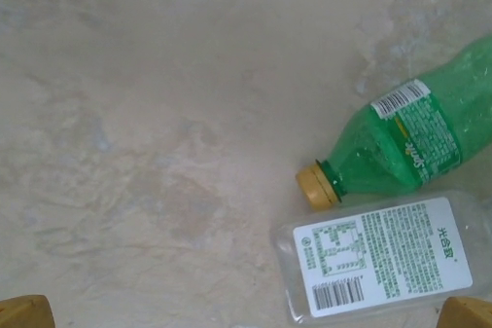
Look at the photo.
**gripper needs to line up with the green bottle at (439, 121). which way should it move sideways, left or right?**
Right

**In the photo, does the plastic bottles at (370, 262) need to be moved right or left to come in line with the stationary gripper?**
Left

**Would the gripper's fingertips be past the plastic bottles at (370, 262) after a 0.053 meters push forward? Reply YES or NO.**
NO

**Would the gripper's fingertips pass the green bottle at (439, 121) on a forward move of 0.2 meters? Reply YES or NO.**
YES

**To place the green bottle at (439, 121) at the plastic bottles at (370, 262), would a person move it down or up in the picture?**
Down

